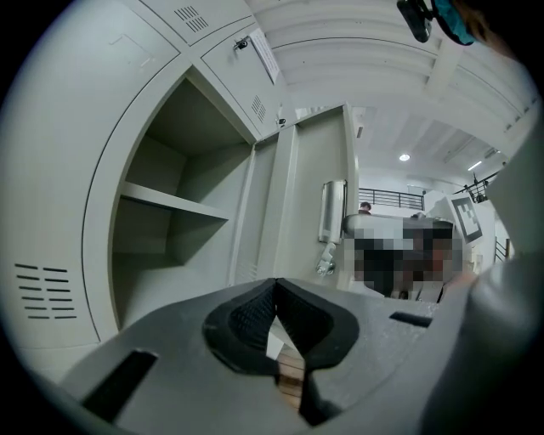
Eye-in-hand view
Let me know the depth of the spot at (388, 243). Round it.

Roughly 10 centimeters.

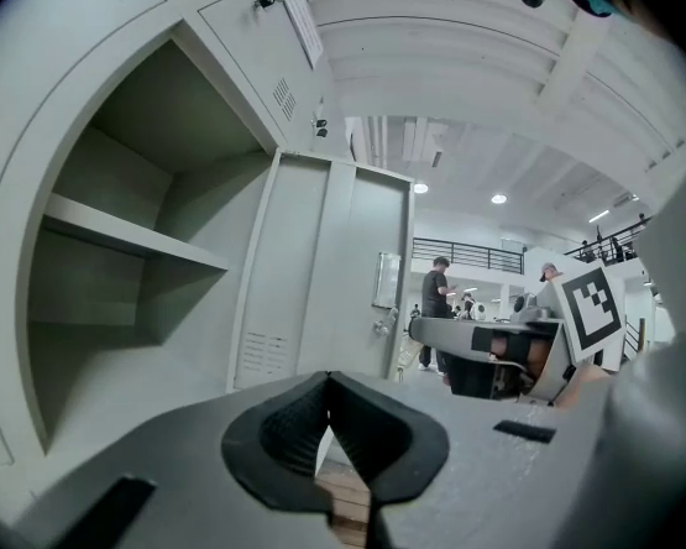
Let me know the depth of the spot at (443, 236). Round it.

Roughly 513 centimeters.

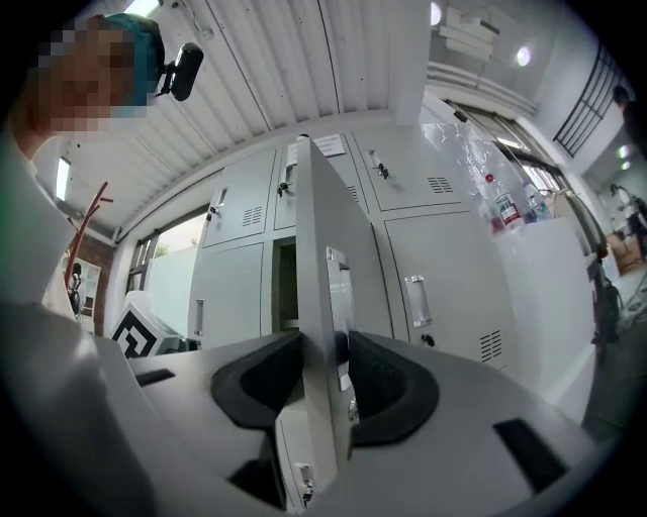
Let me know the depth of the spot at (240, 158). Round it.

Roughly 134 centimeters.

